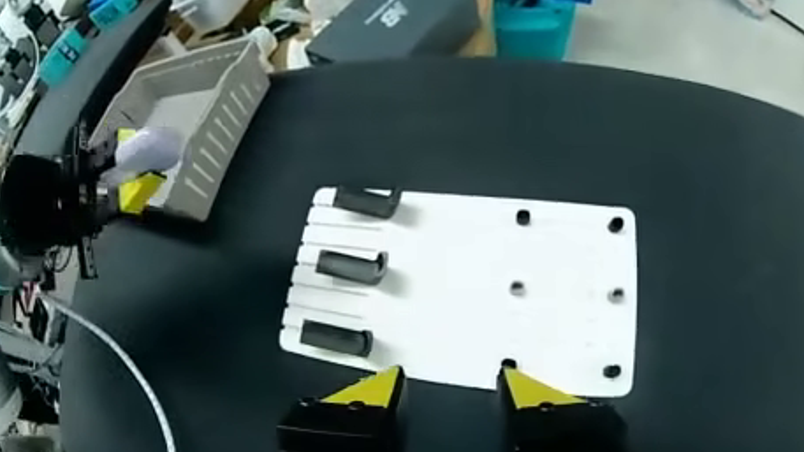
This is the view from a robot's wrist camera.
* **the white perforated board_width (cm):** 16
